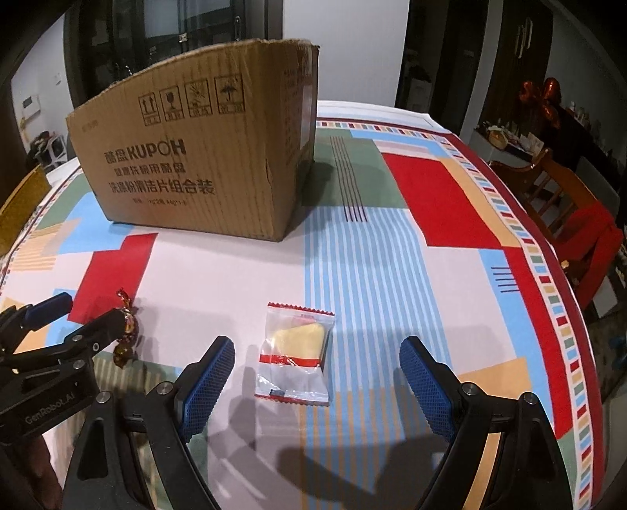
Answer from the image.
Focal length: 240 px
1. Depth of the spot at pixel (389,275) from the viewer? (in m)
0.18
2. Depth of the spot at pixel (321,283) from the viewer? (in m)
0.18
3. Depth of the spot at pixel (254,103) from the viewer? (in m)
0.10
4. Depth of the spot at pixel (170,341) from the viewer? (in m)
0.14
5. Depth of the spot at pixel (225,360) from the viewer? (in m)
0.10
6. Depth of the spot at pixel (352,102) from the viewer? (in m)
0.49
